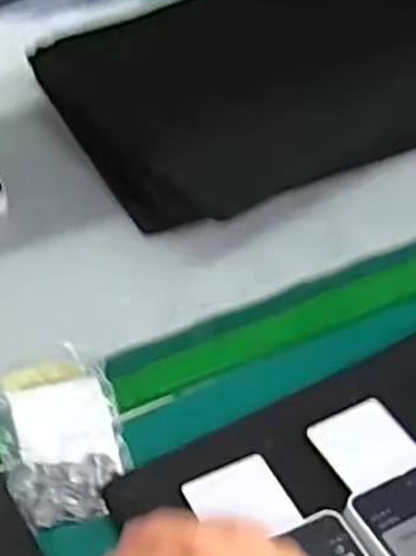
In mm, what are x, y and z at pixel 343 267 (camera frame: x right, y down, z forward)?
(97, -4, 534)

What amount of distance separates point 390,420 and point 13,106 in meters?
0.426

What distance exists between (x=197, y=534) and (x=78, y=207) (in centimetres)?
34.3

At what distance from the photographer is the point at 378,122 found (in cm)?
58.0

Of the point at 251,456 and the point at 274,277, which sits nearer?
the point at 251,456

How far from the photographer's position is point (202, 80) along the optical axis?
0.537 meters

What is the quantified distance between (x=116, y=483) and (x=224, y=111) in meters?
0.284

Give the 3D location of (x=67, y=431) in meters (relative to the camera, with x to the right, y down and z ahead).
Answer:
(-0.086, 0.093, 0.410)

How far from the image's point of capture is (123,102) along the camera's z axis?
547mm

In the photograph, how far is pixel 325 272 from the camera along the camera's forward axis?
53.0 cm

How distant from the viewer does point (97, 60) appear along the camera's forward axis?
561mm

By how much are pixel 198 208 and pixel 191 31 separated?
0.120 metres

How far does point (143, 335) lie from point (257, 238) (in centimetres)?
12.4

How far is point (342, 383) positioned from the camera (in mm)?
459

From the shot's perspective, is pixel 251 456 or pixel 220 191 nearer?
pixel 251 456

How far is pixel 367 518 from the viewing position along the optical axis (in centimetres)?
38.3

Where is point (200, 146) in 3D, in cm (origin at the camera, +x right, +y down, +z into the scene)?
(-0.8, -9.3, 54.4)

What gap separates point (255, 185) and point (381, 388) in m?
0.188

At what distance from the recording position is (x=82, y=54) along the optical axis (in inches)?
22.53

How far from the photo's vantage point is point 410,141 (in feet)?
2.025
